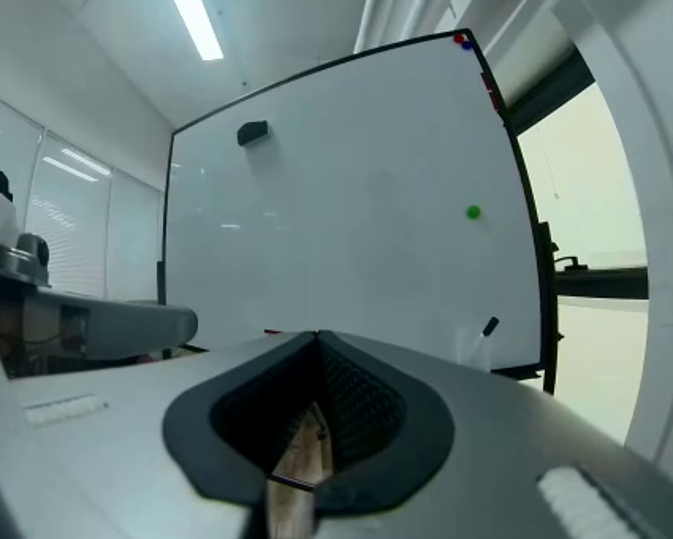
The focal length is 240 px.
What's the depth of pixel [132, 343] in this frame? (in mm)

119 mm

What's the depth of the magnet @ [471, 213] in this frame? (in mm)

498 mm

What's the depth of pixel [129, 181] in this frame? (in mm)

2472 mm

What's the depth of pixel [258, 48] in this frame? (in mm)

1710 mm

What's the depth of pixel [439, 160] in this frame? (in mm)

507 mm

What's the depth of pixel [110, 325] in this frame? (in mm)

105 mm

i need the depth for pixel [239, 211]
(in mm)

696 mm

